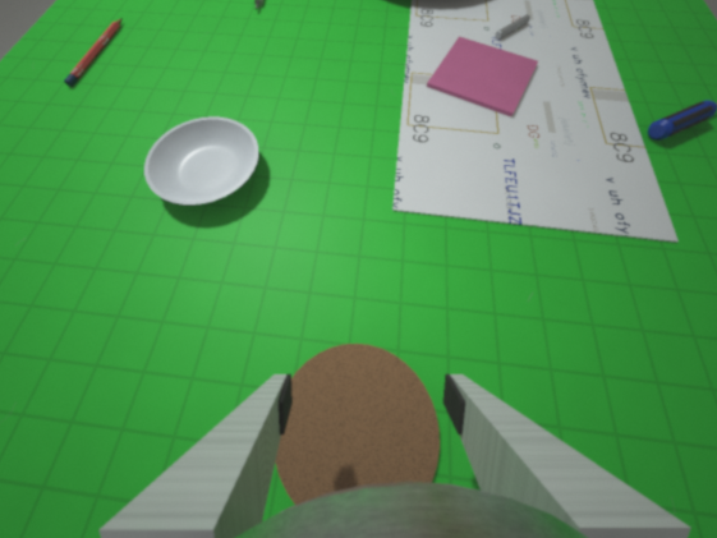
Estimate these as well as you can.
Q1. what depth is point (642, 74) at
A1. ~30.4 cm

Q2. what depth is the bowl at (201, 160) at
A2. ~24.5 cm

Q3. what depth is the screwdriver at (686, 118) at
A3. ~25.6 cm

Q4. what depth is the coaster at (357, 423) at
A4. ~17.4 cm

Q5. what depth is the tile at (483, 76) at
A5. ~29.0 cm

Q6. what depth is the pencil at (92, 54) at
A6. ~29.3 cm

